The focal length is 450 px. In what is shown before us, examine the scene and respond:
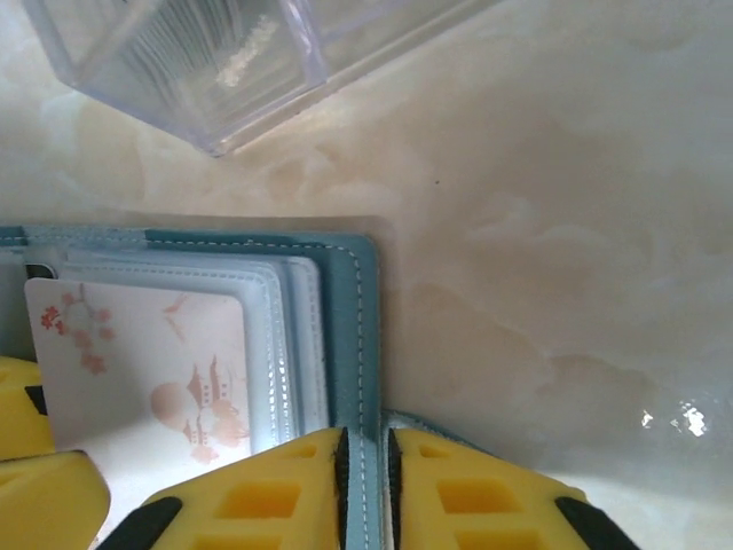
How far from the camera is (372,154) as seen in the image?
3.52 inches

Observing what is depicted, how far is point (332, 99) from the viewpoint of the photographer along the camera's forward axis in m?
0.089

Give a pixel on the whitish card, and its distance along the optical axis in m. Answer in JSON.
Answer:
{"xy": [149, 355], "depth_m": 0.101}

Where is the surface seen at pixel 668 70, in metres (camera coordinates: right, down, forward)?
(0.048, -0.033, 0.071)

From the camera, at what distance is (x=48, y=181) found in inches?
4.67

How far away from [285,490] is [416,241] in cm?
5.1

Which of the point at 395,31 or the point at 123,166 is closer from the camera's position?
the point at 395,31

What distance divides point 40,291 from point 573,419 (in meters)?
0.122

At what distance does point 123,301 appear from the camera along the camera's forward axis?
100 millimetres

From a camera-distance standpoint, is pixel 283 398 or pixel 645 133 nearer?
pixel 645 133

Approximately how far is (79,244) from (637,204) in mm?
128

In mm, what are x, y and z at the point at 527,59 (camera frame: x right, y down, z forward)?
(28, -38, 77)

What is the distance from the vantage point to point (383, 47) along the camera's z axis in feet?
0.274

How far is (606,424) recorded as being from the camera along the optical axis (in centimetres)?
8.9

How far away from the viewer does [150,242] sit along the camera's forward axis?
4.33 inches

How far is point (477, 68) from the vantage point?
0.261 feet

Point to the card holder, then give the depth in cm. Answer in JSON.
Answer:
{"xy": [344, 298], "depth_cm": 9.3}
